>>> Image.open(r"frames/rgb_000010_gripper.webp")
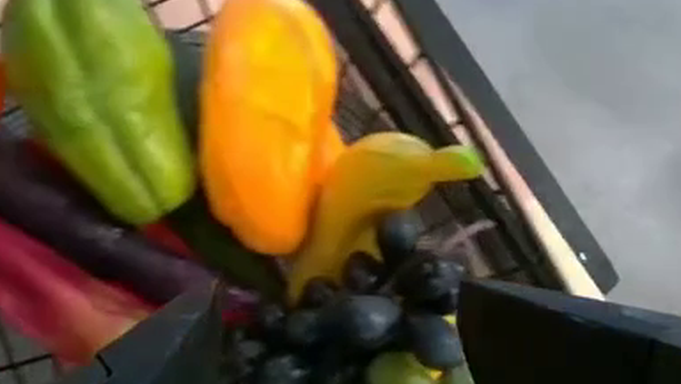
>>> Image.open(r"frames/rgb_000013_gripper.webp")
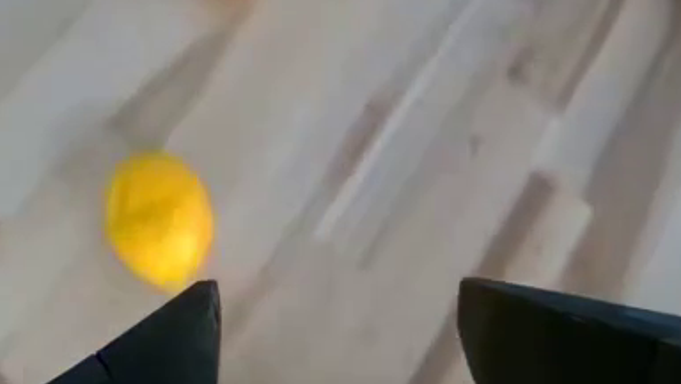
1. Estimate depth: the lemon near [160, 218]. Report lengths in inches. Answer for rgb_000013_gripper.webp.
9.9 inches
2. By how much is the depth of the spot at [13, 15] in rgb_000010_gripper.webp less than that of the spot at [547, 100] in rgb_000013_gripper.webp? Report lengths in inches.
6.5 inches
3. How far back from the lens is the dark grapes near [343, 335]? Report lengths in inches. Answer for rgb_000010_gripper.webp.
8.1 inches
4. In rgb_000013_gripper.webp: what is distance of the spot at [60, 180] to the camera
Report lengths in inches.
11.3 inches
